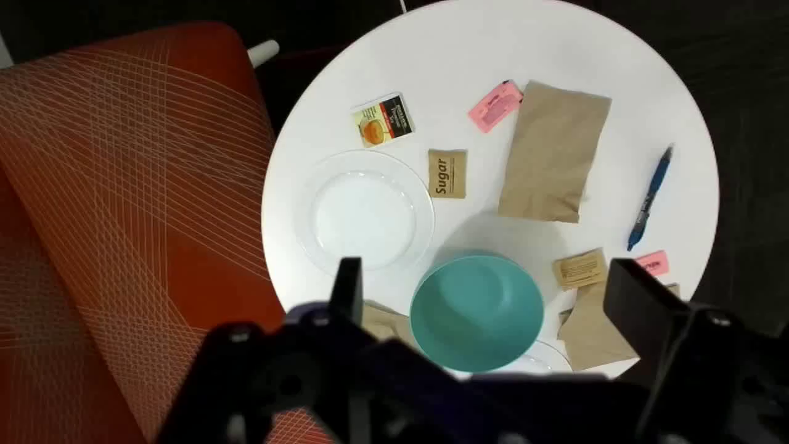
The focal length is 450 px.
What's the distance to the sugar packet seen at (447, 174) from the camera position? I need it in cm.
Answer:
57.2 cm, roughly.
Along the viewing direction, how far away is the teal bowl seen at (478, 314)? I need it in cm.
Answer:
63.4 cm, roughly.
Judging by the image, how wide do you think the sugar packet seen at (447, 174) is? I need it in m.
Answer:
Just about 0.046 m.
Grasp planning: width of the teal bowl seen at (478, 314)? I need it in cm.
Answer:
Around 17.0 cm across.
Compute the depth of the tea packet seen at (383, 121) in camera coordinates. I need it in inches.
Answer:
The camera is 21.8 in from the tea packet seen at (383, 121).
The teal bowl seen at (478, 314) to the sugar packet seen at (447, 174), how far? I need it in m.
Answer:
My estimate is 0.206 m.
